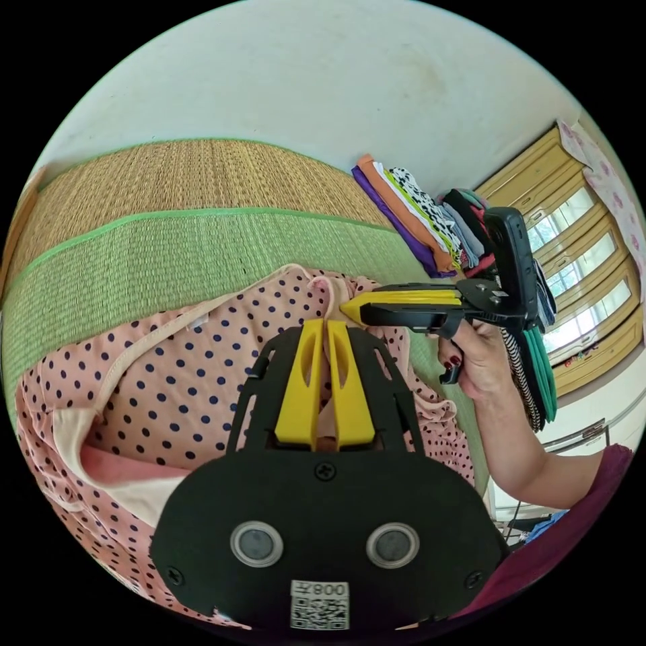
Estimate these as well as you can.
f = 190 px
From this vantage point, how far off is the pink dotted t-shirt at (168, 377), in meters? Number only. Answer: 0.129
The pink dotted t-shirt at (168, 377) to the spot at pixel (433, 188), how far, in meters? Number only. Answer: 1.522
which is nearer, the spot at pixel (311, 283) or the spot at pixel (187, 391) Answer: spot at pixel (187, 391)
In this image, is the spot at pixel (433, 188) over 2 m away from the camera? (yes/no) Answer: No
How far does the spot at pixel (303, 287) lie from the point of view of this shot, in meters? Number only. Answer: 0.241
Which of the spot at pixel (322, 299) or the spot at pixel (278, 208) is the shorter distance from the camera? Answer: spot at pixel (322, 299)
